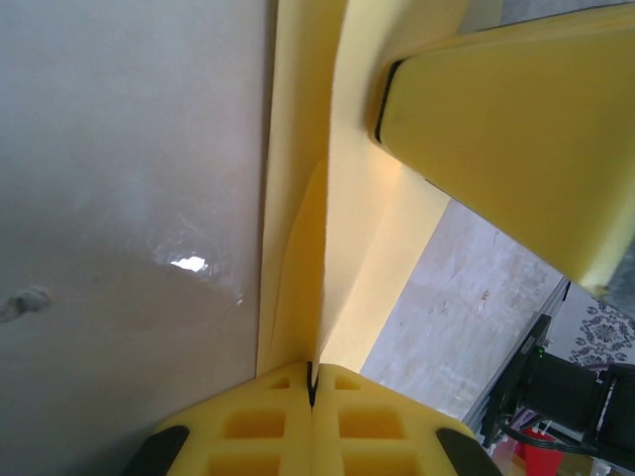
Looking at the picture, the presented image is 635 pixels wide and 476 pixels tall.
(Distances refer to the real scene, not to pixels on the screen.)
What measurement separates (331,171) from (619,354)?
0.758 meters

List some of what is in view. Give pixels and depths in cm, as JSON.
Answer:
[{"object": "paper", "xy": [361, 226], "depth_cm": 9.1}]

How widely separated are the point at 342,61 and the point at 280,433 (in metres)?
0.067

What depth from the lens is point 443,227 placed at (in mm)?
141

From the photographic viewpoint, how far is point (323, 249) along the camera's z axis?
81mm

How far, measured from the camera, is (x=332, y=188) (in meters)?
0.078

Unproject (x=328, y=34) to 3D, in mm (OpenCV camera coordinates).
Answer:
(2, -33, 65)

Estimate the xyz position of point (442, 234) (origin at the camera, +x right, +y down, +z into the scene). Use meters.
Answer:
(0.044, -0.001, 0.142)

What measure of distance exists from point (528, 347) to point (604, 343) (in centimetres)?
33.7

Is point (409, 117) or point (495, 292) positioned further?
point (495, 292)

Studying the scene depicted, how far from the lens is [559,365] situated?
15.72 inches

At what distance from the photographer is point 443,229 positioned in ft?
0.464

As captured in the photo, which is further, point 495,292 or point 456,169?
point 495,292

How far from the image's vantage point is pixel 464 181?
6.1cm

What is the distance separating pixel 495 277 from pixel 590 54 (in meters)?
0.196

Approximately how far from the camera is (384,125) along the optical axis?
2.68 inches

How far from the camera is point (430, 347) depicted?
169 mm

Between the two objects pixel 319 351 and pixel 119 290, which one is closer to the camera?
pixel 119 290
